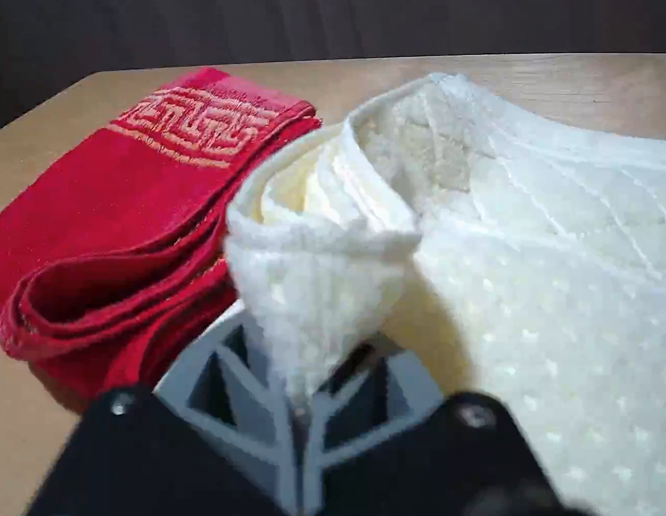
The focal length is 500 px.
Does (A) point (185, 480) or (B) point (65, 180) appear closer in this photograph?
(A) point (185, 480)

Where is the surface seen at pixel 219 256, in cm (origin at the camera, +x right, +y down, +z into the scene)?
(-4.6, 0.1, 20.5)

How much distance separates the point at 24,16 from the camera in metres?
1.507

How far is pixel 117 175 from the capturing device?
0.826ft

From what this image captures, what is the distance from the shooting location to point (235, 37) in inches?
45.37

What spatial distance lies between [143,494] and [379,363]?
0.047 m

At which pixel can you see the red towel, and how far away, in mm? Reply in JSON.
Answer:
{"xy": [104, 230], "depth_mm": 236}

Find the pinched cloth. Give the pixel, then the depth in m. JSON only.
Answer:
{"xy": [311, 301], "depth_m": 0.096}

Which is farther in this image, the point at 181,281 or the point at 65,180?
the point at 65,180

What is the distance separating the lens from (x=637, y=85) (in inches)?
11.68

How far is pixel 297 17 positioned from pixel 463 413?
1.103 metres

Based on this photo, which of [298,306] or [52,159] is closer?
[298,306]

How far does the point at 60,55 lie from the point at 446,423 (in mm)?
1915

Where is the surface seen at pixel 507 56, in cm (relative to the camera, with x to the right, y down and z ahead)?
(13.6, -15.0, 36.4)

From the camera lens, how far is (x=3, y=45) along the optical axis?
170.1cm

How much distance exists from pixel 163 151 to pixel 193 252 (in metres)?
0.082

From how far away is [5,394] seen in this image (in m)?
0.225

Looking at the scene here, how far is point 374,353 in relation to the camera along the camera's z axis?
0.100 m

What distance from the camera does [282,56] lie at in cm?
112.7
